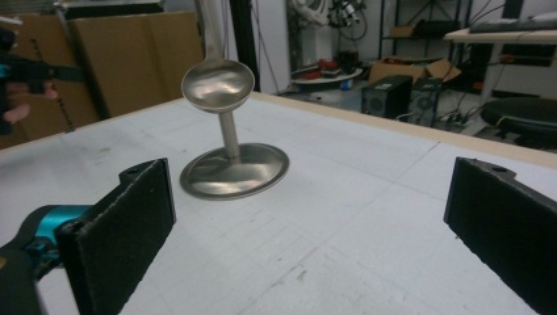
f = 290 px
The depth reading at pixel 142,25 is 1.739 m.
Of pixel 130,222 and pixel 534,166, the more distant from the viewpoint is pixel 534,166.
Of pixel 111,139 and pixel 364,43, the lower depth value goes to pixel 111,139.
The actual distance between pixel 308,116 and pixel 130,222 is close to 0.491 m.
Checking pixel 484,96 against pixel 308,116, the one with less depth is pixel 308,116.
